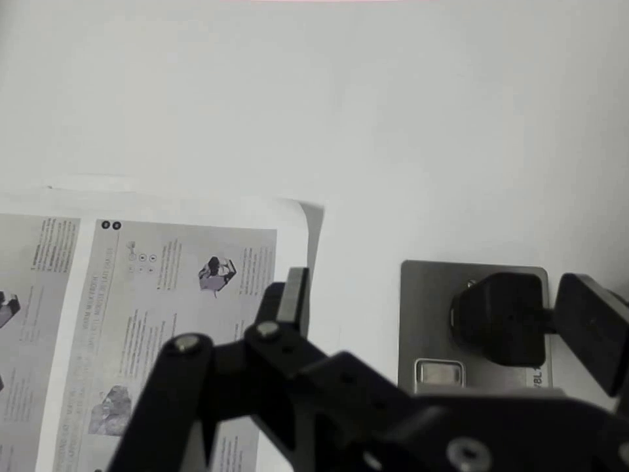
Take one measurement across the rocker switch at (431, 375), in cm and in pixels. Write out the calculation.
Physical size ≈ 2.8 cm
Endpoints: (414, 375), (463, 375)
Size in pixels = 463 - 414 = 49 px
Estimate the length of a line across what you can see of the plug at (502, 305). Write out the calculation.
Physical size ≈ 4.9 cm
Endpoints: (499, 364), (505, 272)
Size in pixels = √((505 - 499)² + (364 - 272)²) = 92 px
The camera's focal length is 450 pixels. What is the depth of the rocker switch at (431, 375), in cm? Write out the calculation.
Depth = focal length · physical size / size in pixels = 450 · 2.8 / 49 = 25.7 cm
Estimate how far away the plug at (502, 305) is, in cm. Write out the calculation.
Depth = focal length · physical size / size in pixels = 450 · 4.9 / 92 = 24.0 cm
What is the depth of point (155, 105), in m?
0.305
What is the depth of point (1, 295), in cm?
27.6
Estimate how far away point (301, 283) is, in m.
0.145
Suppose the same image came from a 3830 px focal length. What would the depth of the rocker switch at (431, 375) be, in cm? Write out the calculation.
Depth = focal length · physical size / size in pixels = 3830 · 2.8 / 49 = 218.9 cm
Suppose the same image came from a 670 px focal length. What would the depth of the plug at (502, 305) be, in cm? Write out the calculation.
Depth = focal length · physical size / size in pixels = 670 · 4.9 / 92 = 35.7 cm
